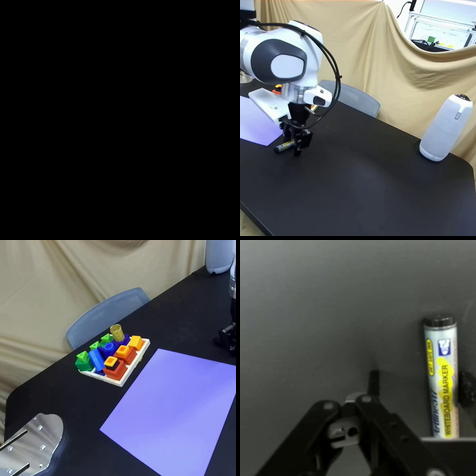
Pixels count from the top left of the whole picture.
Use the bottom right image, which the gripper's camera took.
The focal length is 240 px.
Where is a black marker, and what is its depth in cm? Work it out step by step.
Position in the image: (444, 380)
Edges: (428, 378), (457, 376)
Size in pixels = √((457 - 428)² + (378 - 376)²) = 29 px
Real size ≈ 1.8 cm
Distance = focal length · real size / size in pixels = 240 · 1.8 / 29 = 14.9 cm
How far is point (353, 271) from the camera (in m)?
0.143
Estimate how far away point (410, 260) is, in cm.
14.2
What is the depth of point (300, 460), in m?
0.083
